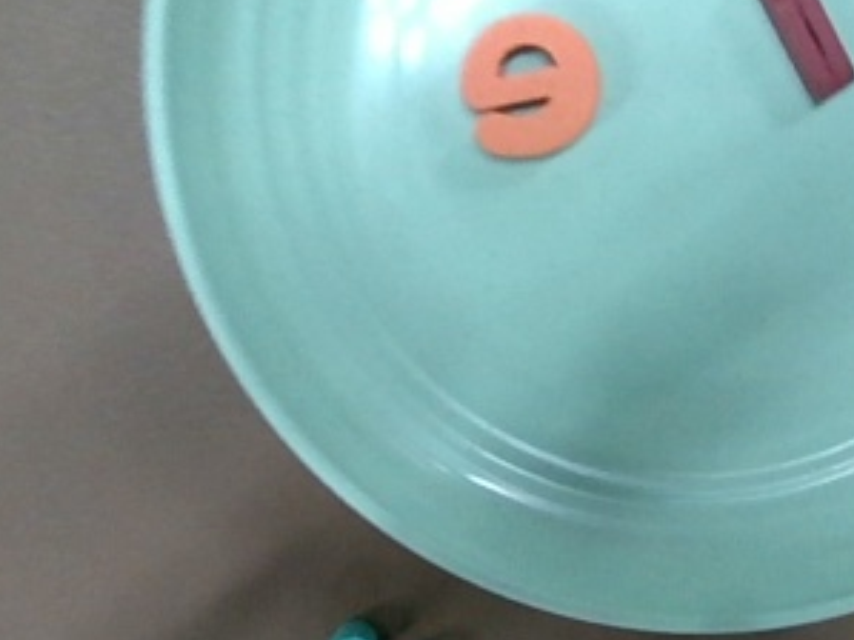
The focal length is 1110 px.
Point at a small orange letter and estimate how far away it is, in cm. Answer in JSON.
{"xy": [532, 112], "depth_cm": 20.6}
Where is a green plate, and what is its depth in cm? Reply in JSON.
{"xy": [749, 358], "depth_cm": 21.7}
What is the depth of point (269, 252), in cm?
19.4
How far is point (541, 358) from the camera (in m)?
0.213
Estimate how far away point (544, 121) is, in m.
0.201
